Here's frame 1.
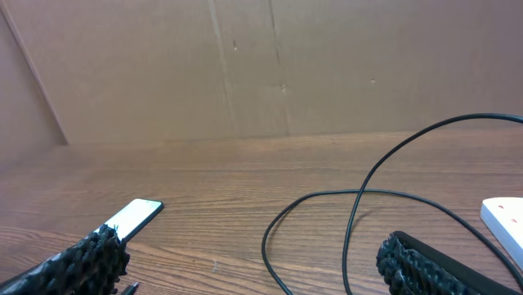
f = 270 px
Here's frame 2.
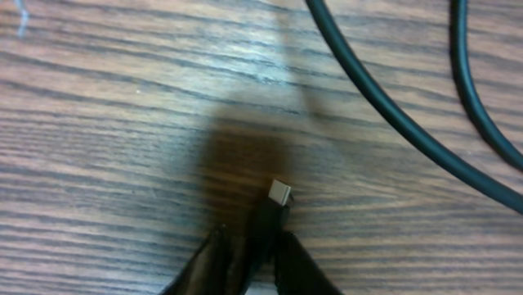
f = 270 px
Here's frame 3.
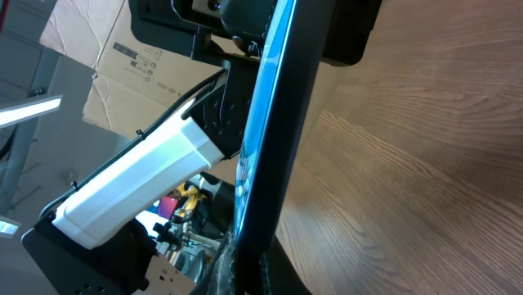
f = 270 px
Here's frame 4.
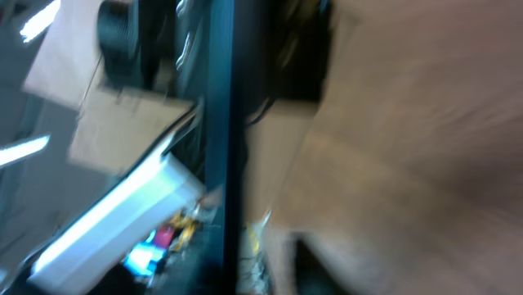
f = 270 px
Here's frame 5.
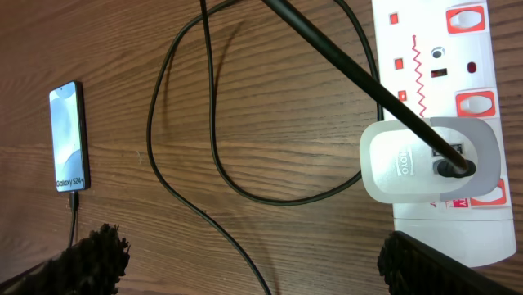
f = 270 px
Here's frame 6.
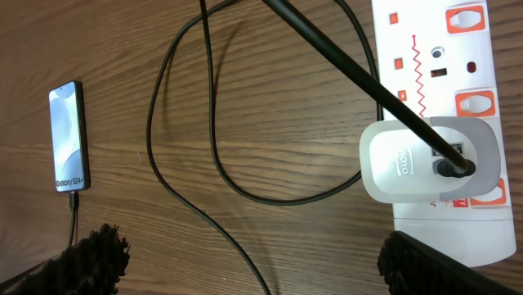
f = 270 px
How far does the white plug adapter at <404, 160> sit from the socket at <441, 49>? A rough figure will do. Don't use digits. eight centimetres
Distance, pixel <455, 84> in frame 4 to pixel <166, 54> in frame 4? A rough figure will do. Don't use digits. forty-seven centimetres
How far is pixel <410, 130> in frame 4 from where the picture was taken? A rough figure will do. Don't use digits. forty-eight centimetres
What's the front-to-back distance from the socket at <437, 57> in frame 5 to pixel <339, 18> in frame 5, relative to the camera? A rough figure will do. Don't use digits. five centimetres
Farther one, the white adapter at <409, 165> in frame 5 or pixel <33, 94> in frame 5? pixel <33, 94> in frame 5
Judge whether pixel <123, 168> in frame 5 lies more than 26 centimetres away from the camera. yes
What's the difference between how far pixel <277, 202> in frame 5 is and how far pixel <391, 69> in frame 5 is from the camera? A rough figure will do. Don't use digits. six centimetres
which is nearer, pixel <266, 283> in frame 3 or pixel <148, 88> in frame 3 pixel <266, 283> in frame 3
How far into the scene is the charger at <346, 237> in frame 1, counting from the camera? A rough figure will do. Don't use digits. thirty-three centimetres
